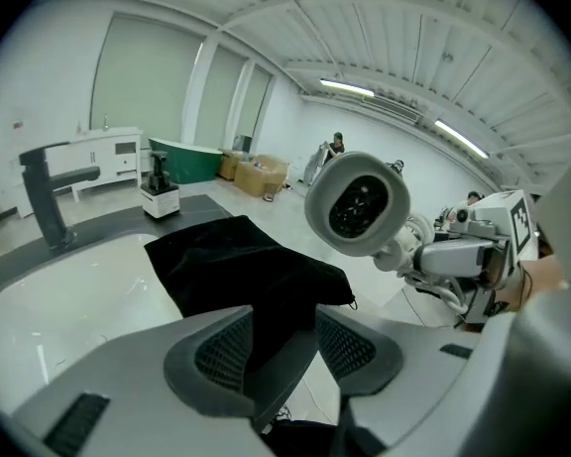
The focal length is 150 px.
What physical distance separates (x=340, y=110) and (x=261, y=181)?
320.8cm

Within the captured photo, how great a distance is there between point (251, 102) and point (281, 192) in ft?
7.568

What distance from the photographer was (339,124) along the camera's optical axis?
3.453m

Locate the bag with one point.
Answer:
[237, 265]

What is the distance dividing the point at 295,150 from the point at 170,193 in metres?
4.694

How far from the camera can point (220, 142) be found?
2890 millimetres

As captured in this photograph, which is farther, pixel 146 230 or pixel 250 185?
pixel 250 185

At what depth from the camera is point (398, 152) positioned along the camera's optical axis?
9.515 feet

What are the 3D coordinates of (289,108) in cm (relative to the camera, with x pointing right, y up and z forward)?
(13.0, 331.8, 350.2)

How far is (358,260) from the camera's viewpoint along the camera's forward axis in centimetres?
135.1

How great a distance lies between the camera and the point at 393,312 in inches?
50.49

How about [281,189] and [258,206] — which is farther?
[281,189]

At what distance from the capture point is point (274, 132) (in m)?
3.627

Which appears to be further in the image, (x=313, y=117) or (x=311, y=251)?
(x=313, y=117)

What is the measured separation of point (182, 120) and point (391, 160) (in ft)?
14.744

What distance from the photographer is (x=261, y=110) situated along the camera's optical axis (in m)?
3.148

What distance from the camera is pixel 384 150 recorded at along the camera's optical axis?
3067mm

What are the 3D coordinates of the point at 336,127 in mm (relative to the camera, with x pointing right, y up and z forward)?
(1385, 2748, 3516)
